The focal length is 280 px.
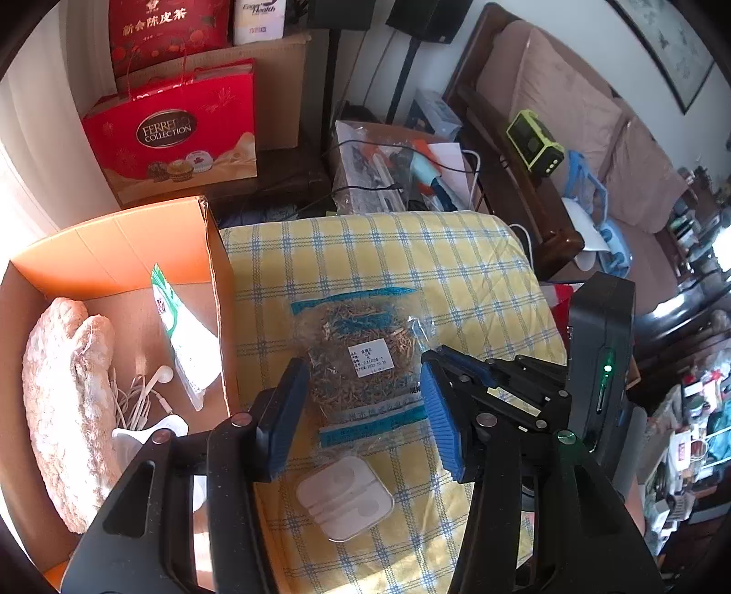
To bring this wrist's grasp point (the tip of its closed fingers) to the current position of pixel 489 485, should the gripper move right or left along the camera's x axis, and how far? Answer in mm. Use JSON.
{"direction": "right", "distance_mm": 29}

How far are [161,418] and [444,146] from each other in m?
0.759

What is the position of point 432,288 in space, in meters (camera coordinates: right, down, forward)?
(0.067, -0.005, 0.264)

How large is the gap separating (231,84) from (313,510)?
0.520 m

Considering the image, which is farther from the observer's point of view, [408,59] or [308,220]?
[408,59]

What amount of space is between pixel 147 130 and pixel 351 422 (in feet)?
1.701

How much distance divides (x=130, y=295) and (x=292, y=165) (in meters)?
0.449

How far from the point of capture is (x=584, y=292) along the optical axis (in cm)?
8.2

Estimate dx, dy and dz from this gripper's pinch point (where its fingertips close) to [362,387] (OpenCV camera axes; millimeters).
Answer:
(0, 32, 63)

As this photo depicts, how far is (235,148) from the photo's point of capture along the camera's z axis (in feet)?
1.396

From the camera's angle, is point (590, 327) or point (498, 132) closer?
point (590, 327)

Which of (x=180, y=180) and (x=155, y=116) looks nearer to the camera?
(x=155, y=116)

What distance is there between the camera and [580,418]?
0.082m

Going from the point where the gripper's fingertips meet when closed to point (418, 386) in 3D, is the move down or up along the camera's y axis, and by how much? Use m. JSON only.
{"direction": "down", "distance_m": 0.036}

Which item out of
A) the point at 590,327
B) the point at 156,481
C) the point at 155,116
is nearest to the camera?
the point at 156,481

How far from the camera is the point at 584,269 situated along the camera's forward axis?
624 mm

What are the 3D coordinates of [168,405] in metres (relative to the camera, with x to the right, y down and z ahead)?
(-0.148, 0.085, 0.164)

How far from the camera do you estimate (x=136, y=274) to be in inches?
7.03

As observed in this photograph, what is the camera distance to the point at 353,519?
0.151m

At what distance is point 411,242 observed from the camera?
28.2cm

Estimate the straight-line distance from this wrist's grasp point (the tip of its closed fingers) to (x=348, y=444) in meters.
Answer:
0.095

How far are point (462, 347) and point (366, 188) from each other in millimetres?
336

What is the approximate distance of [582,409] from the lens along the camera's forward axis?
3.20 inches

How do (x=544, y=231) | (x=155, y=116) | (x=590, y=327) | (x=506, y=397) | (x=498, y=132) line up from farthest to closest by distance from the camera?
1. (x=498, y=132)
2. (x=544, y=231)
3. (x=155, y=116)
4. (x=506, y=397)
5. (x=590, y=327)

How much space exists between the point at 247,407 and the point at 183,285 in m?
0.117

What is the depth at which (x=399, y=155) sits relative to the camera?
0.567 meters

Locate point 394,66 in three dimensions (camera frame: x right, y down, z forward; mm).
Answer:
(98, -701, 655)
